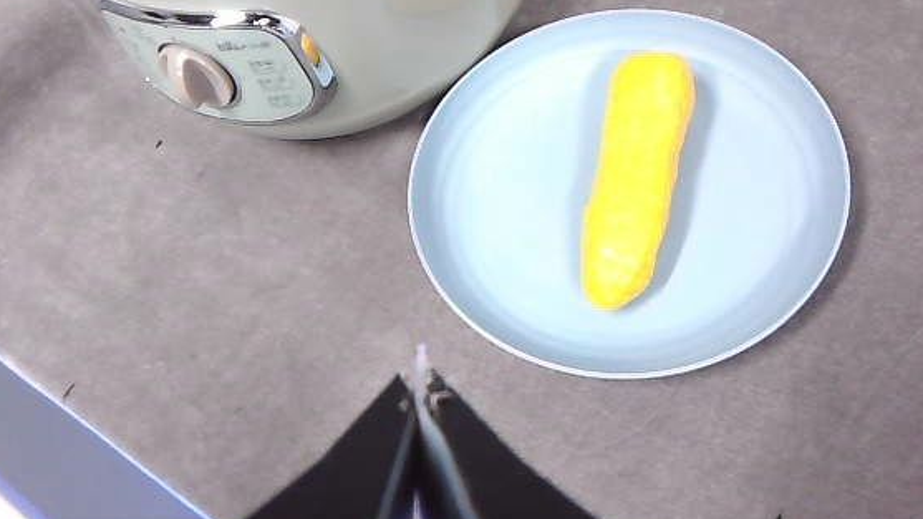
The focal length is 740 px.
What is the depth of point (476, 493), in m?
0.088
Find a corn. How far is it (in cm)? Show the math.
Location: (637, 176)
Edges: (608, 308), (660, 52)
Size in the image = sqrt((660 - 608)^2 + (308 - 52)^2) = 261 px
True size: about 12.8 cm
Distance from the camera = focal length * true size / size in the image = 740 * 12.8 / 261 = 36.3 cm
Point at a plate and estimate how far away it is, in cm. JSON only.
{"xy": [489, 206], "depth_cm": 38.3}
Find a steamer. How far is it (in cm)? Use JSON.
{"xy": [423, 0], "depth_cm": 35.1}
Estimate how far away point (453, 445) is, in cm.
10.1
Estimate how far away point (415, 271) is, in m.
0.382
